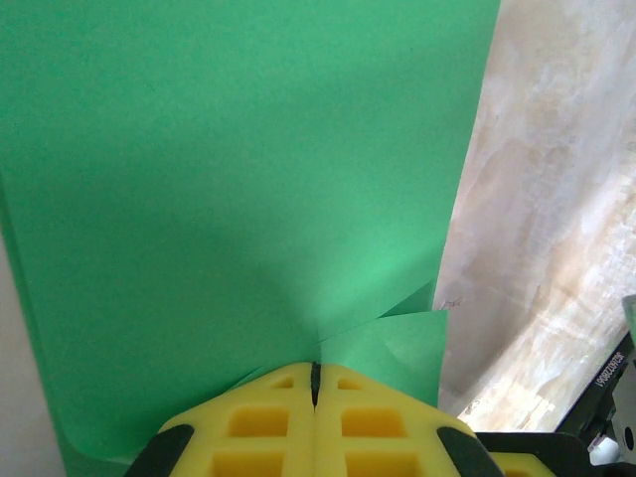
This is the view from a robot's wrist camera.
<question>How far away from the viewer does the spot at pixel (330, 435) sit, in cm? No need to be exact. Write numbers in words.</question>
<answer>six centimetres</answer>
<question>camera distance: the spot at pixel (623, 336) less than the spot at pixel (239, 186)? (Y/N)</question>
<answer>N</answer>
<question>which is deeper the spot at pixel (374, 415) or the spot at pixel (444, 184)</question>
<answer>the spot at pixel (444, 184)</answer>
